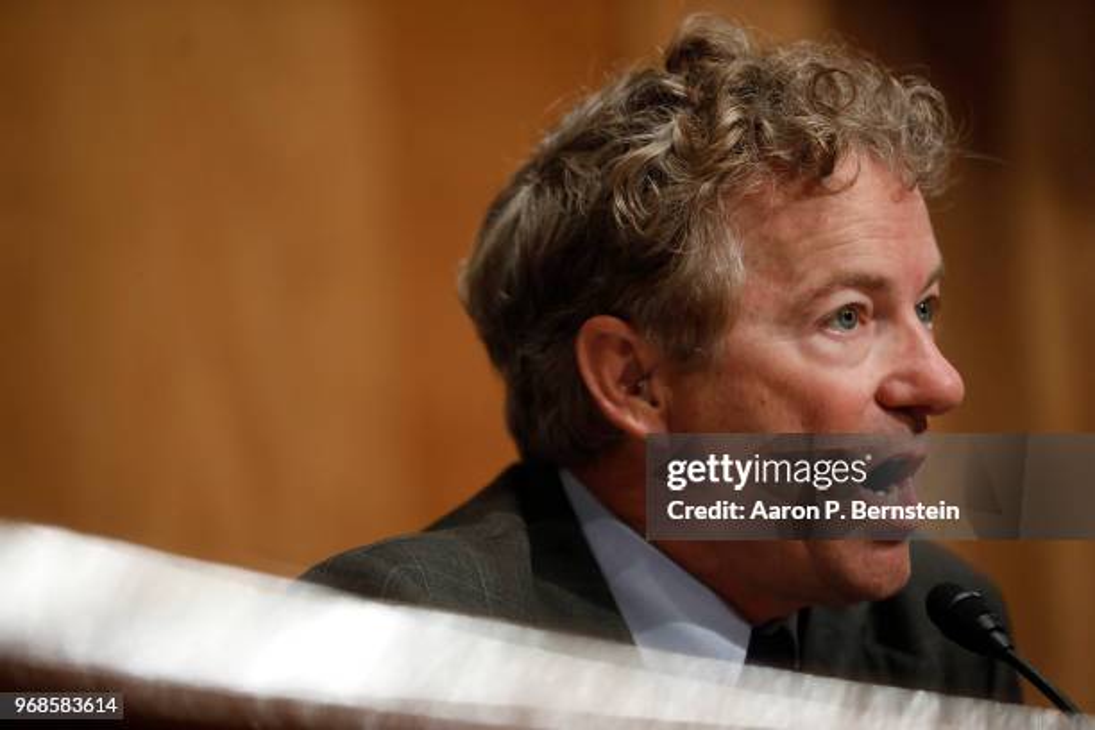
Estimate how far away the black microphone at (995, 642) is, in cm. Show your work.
Opposite edges: (952, 583), (1063, 712)
Real span across the view ≈ 6.7 cm
Span in pixels = √((1063 - 952)² + (712 - 583)²) = 170 px
Focal length ≈ 6180 px
Distance from the camera = focal length · real span / span in pixels = 6180 · 6.7 / 170 = 243.6 cm
